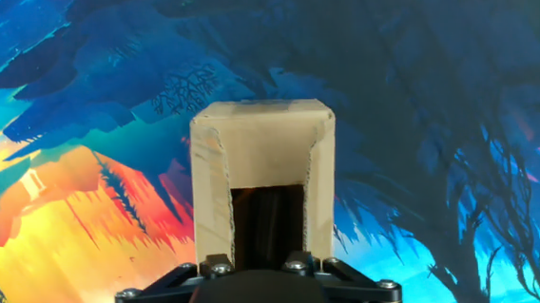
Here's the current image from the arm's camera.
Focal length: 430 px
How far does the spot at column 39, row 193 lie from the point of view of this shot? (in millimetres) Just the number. 481
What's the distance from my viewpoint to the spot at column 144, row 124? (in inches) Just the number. 18.4
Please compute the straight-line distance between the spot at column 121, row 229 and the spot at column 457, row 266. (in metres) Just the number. 0.387
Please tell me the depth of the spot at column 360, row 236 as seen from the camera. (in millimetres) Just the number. 492
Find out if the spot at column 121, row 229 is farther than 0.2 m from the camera yes
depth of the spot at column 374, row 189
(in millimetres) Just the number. 481
